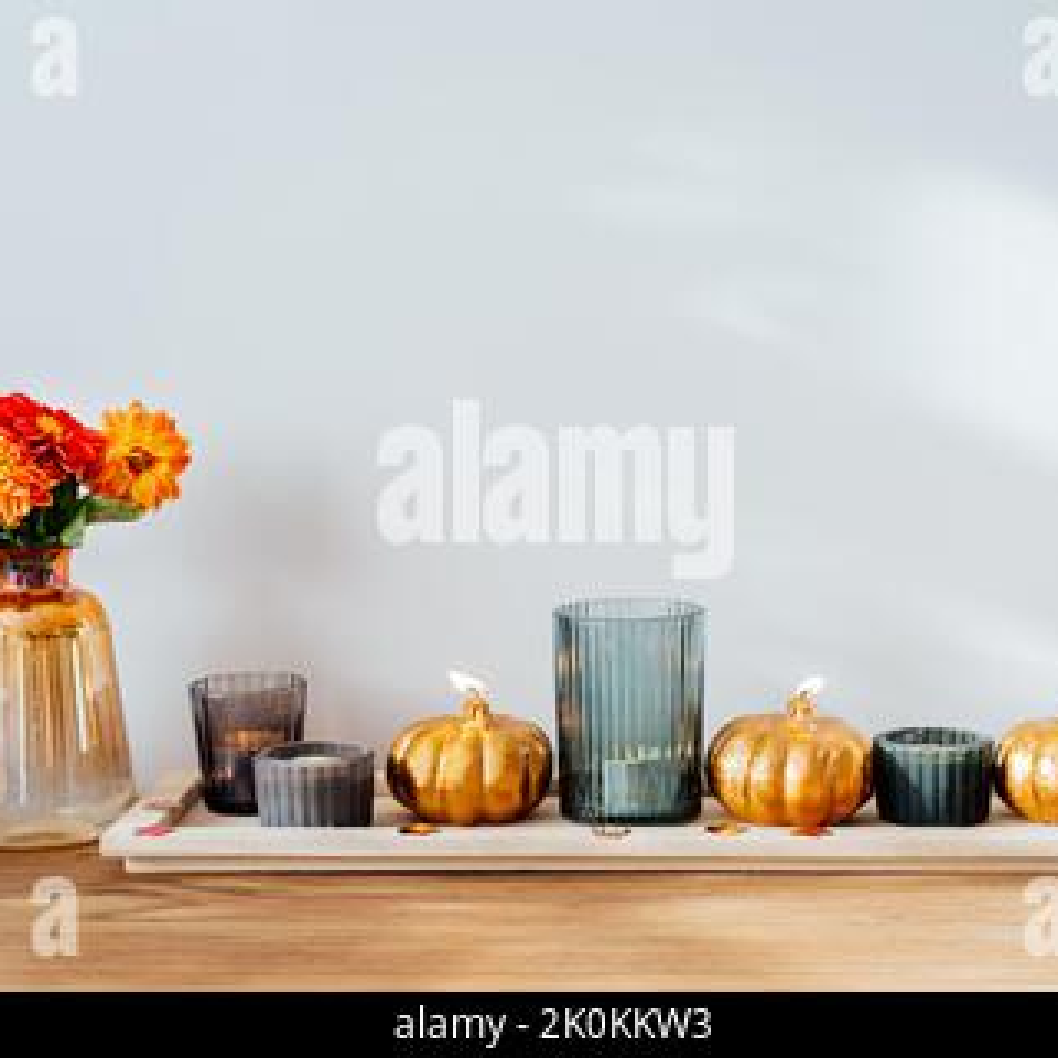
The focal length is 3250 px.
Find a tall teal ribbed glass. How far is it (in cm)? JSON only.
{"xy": [629, 709], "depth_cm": 165.7}
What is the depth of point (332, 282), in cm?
178.3
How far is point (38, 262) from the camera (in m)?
1.79
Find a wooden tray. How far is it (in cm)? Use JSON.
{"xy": [557, 841], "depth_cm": 162.0}
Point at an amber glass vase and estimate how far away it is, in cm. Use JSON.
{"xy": [34, 712], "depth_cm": 168.6}
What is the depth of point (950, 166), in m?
1.76
